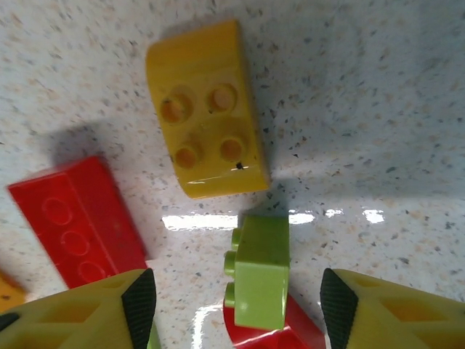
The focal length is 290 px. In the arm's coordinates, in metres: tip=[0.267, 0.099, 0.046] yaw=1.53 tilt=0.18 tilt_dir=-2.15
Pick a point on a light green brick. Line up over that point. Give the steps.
Light green brick: pixel (257, 262)
Going straight down, the gripper lands at: (241, 268)
Gap right in the image ~ 0.006 m
Gap up in the image ~ 0.003 m
Image right, in the arm's axes = (cos(yaw), sin(yaw)) = (cos(1.53), sin(1.53)) = (0.041, 0.999)
Image up, in the arm's axes = (-sin(yaw), cos(yaw)) = (-0.999, 0.041)
Move = gap right * image right + gap up * image up = 0.006 * (0.041, 0.999) + 0.003 * (-0.999, 0.041) = (-0.003, 0.006) m
Goal = tip + move = (0.267, 0.099) + (-0.003, 0.006) = (0.264, 0.105) m
Length of the move = sqrt((-0.003)**2 + 0.006**2) = 0.007 m
Lined up before moving (within 0.02 m)? 0.007 < 0.02, so yes
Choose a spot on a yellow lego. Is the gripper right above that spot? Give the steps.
Yellow lego: pixel (197, 74)
Going straight down, the gripper lands at: (241, 268)
Gap right in the image ~ -0.015 m
Gap up in the image ~ 0.063 m
Image right, in the arm's axes = (cos(yaw), sin(yaw)) = (cos(1.53), sin(1.53)) = (0.041, 0.999)
Image up, in the arm's axes = (-sin(yaw), cos(yaw)) = (-0.999, 0.041)
Move = gap right * image right + gap up * image up = -0.015 * (0.041, 0.999) + 0.063 * (-0.999, 0.041) = (-0.064, -0.012) m
Goal = tip + move = (0.267, 0.099) + (-0.064, -0.012) = (0.203, 0.087) m
Length of the move = sqrt((-0.064)**2 + (-0.012)**2) = 0.065 m
Lined up (within 0.02 m)? 0.065 >= 0.02, so no
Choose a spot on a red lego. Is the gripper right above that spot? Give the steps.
Red lego: pixel (71, 203)
Going straight down, the gripper lands at: (241, 268)
Gap right in the image ~ -0.070 m
Gap up in the image ~ 0.016 m
Image right, in the arm's axes = (cos(yaw), sin(yaw)) = (cos(1.53), sin(1.53)) = (0.041, 0.999)
Image up, in the arm's axes = (-sin(yaw), cos(yaw)) = (-0.999, 0.041)
Move = gap right * image right + gap up * image up = -0.070 * (0.041, 0.999) + 0.016 * (-0.999, 0.041) = (-0.019, -0.069) m
Goal = tip + move = (0.267, 0.099) + (-0.019, -0.069) = (0.248, 0.030) m
Length of the move = sqrt((-0.019)**2 + (-0.069)**2) = 0.072 m
Lined up (within 0.02 m)? 0.072 >= 0.02, so no
